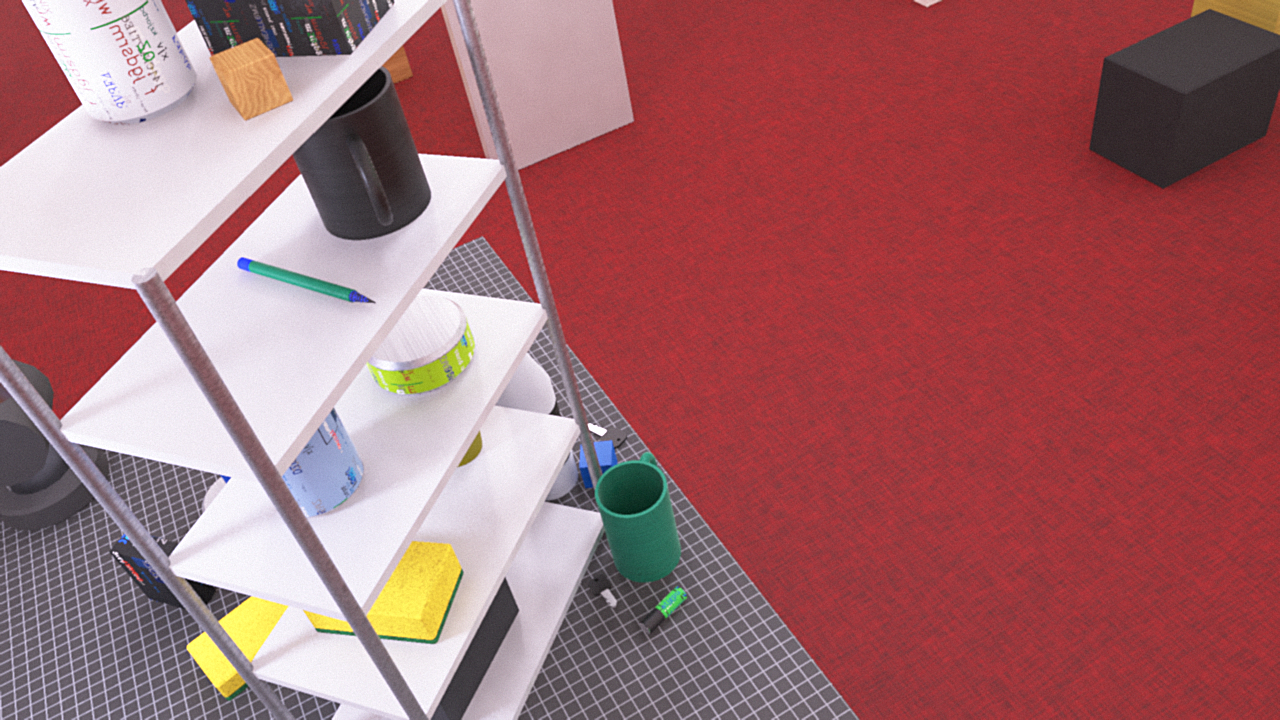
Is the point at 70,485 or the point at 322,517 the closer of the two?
the point at 322,517

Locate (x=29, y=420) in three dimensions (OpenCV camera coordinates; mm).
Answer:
(-648, 64, 1098)

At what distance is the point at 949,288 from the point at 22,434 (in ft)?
5.707

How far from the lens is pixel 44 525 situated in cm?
116.0

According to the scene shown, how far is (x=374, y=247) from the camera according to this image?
2.308 feet

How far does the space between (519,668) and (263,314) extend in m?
0.427

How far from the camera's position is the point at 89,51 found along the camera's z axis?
0.543m

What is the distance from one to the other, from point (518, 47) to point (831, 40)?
1.000 metres

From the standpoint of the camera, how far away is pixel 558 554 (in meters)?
1.017

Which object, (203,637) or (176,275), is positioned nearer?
(203,637)

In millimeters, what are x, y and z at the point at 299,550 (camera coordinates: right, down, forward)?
(-232, 130, 704)

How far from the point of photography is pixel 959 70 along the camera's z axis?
111.75 inches

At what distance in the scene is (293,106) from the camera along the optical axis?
0.564 m

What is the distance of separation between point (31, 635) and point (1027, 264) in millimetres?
1929

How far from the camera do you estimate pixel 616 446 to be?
3.667 ft

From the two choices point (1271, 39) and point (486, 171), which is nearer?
point (486, 171)

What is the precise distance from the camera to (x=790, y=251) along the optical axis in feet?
7.821
